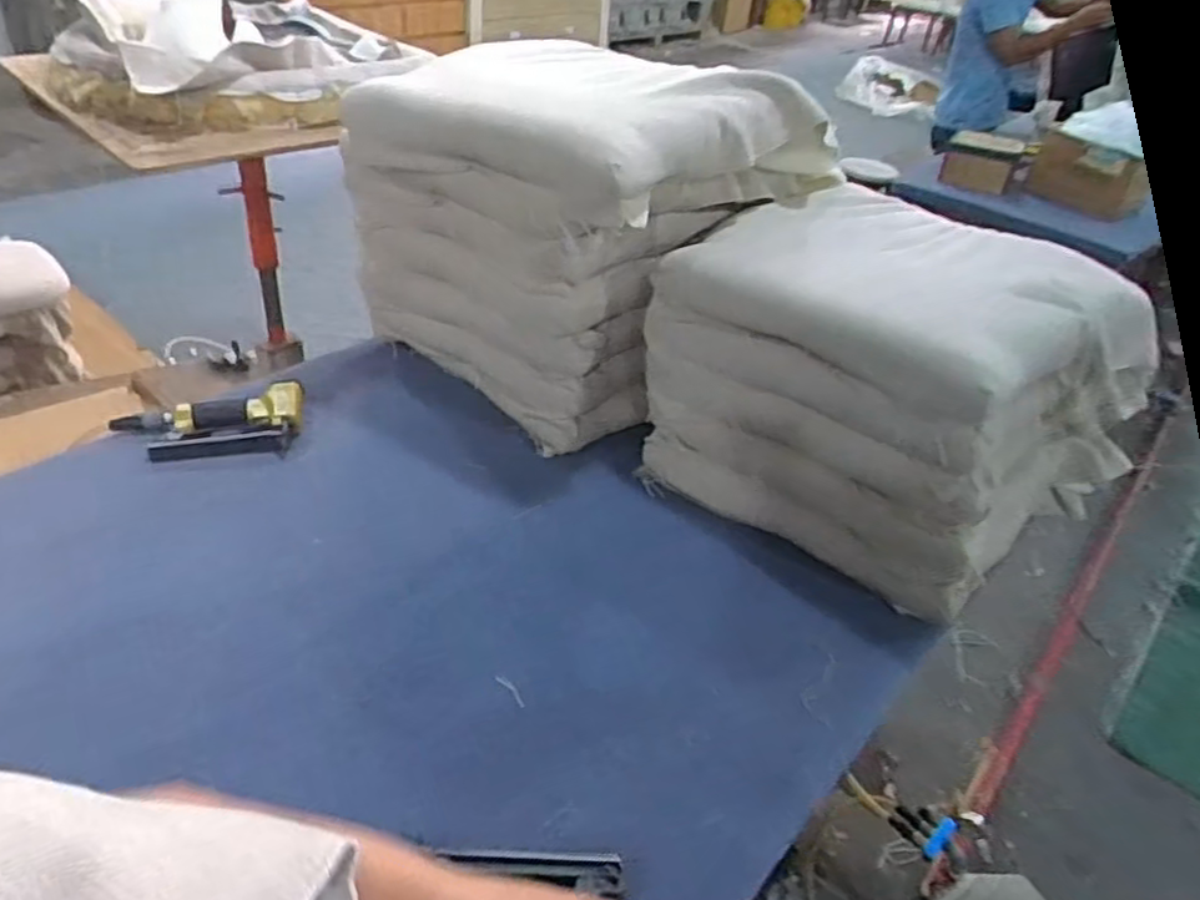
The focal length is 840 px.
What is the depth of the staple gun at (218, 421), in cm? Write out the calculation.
Endpoints: (110, 430), (303, 387)
Actual size ≈ 27.7 cm
Apparent size = √((303 − 110)² + (430 − 387)²) = 198 px
Depth = focal length × actual size ÷ apparent size = 840 × 27.7 ÷ 198 = 117.5 cm
